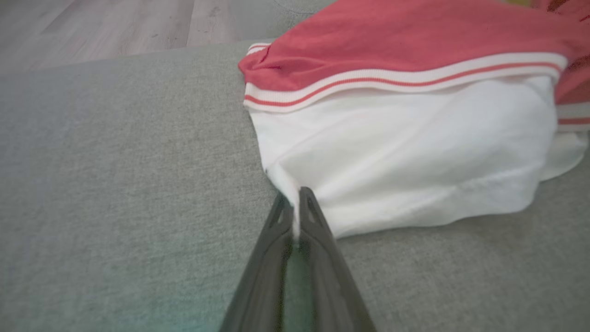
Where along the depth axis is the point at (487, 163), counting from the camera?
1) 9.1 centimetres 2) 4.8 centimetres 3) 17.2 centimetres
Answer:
1)
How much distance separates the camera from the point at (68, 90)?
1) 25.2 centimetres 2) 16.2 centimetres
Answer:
2)
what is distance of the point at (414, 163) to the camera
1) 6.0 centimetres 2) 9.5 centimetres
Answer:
2)
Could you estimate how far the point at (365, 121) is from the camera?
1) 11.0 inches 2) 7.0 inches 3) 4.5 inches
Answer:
3)
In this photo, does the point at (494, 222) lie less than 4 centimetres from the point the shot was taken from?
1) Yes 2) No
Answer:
2)
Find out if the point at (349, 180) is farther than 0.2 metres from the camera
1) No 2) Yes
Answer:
1)
